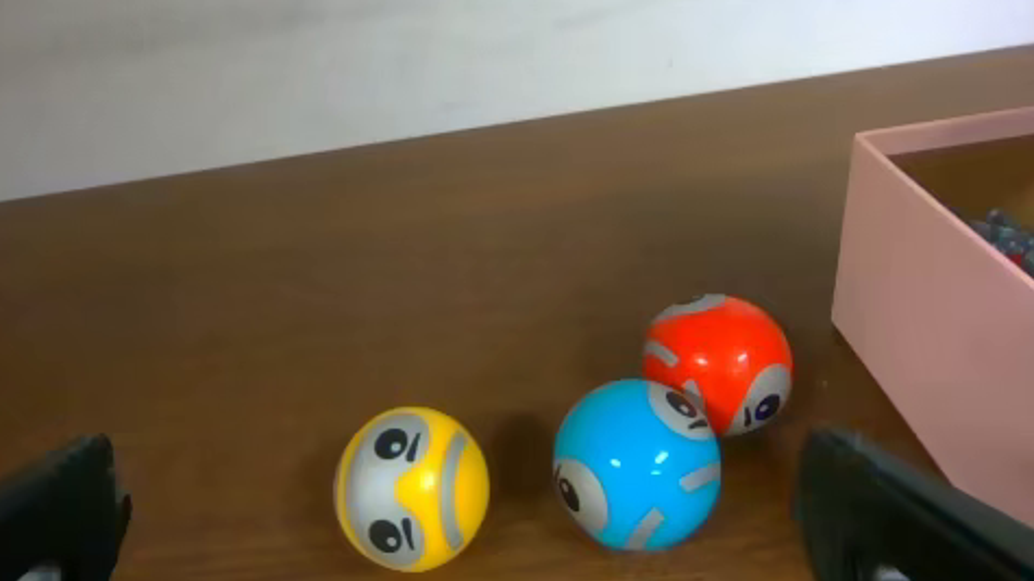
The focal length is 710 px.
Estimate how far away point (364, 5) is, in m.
0.581
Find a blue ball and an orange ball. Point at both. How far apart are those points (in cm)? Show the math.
Blue ball: pixel (634, 466), depth ≈ 23.3 cm
Orange ball: pixel (717, 353), depth ≈ 27.2 cm
Difference across the image ≈ 5.1 cm
Depth difference = 27.2 − 23.3 = 3.9 cm
Total distance = √(difference across the image² + depth difference²) = √(5.1² + 3.9²) = 6.4 cm
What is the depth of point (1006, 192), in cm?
31.3
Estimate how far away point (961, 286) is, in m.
0.244
